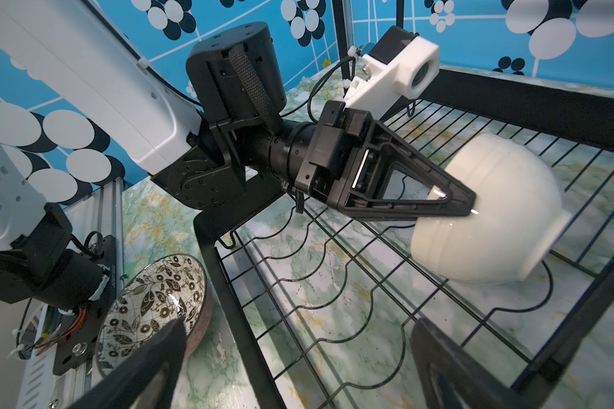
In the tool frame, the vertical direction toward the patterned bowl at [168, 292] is down.
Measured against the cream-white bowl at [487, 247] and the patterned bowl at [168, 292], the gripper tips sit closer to the cream-white bowl.
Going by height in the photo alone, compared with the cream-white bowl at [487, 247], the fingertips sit lower.
